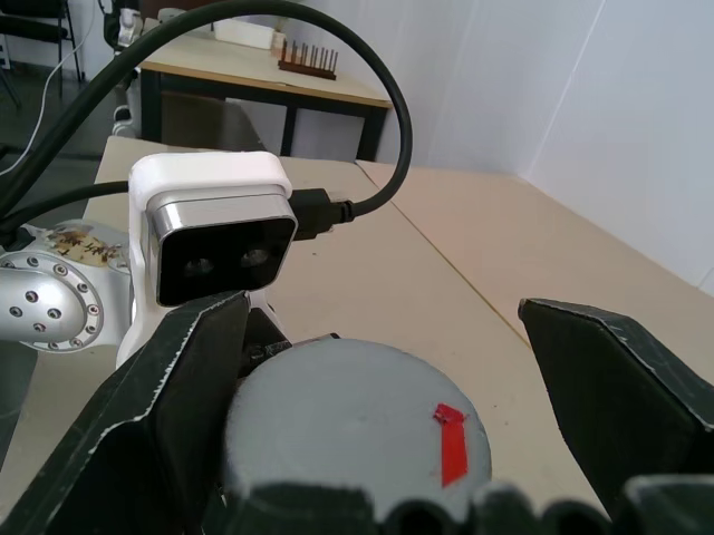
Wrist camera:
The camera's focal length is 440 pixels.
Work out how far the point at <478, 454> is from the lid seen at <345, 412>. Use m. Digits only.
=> 0.025
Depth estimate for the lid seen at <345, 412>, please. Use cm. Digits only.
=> 7.2
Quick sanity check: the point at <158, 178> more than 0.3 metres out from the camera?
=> no
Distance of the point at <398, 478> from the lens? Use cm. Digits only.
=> 7.1
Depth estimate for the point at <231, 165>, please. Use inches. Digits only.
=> 5.2
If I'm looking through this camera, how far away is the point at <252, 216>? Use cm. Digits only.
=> 12.7
